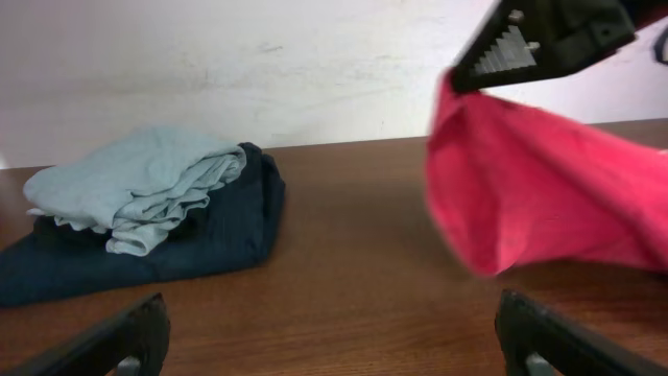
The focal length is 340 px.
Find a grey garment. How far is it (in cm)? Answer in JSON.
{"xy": [128, 191], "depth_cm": 32.0}
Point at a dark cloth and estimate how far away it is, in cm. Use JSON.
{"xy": [56, 266], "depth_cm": 31.2}
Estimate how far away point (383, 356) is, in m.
0.261
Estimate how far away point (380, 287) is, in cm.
32.2
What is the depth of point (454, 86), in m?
0.248
